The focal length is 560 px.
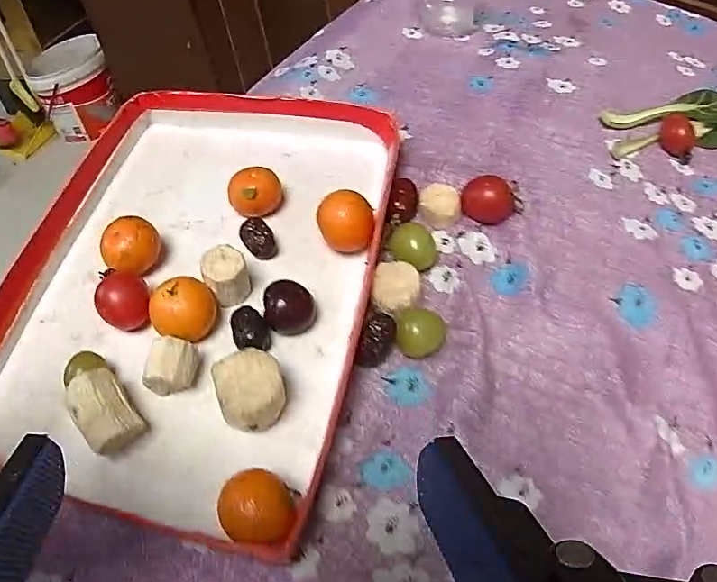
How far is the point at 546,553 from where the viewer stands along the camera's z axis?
0.264ft

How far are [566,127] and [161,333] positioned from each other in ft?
1.103

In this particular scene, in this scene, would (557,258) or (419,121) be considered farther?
(419,121)

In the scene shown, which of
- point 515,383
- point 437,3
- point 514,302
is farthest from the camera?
point 437,3

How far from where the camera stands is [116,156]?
0.373 m

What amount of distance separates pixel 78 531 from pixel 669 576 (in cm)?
28.3

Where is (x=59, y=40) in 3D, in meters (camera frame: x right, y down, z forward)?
(-1.112, -0.996, 1.765)

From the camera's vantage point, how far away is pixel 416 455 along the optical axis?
0.835 ft

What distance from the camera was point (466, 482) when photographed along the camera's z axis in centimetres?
10.1

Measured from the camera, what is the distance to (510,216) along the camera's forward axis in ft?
1.125

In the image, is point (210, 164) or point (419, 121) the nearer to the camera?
point (210, 164)

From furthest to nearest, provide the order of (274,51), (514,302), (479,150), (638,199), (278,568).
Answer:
1. (274,51)
2. (479,150)
3. (638,199)
4. (514,302)
5. (278,568)

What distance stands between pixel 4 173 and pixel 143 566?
203.9 centimetres

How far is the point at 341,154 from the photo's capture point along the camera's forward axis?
38.5 cm

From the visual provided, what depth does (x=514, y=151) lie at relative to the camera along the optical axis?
0.390m

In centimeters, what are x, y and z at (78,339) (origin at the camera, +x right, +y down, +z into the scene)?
(-15.9, 2.8, 29.0)

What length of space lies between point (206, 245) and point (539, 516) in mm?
243

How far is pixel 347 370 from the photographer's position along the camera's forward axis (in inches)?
10.02

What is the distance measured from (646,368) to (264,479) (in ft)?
0.679

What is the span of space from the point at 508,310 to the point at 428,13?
35.1 cm

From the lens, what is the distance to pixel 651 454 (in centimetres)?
24.2

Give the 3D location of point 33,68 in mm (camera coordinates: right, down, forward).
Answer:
(-1124, -818, 1626)

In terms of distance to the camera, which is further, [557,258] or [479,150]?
[479,150]
